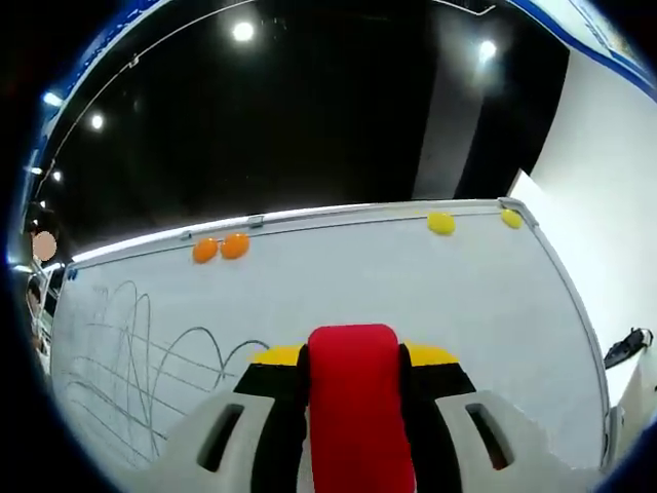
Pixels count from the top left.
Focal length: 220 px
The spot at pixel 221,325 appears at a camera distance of 13.1cm.
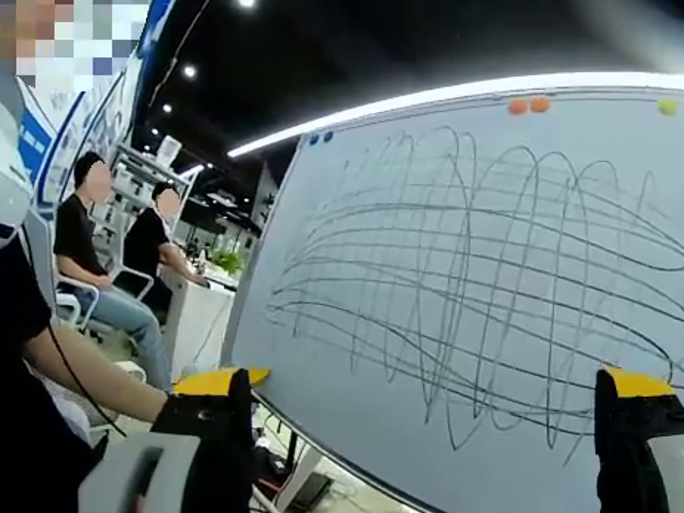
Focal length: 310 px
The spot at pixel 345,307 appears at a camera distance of 45.9cm.
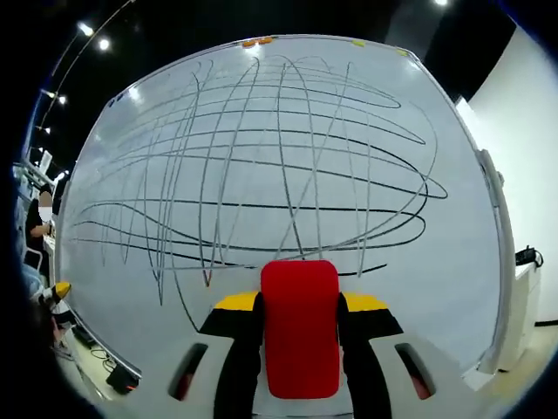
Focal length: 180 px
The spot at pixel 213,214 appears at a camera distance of 15.0cm.
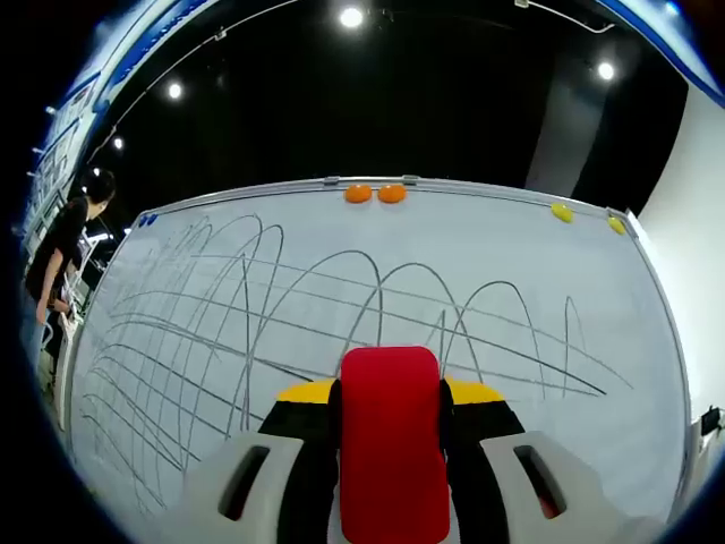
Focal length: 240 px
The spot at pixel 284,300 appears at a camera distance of 16.8cm.
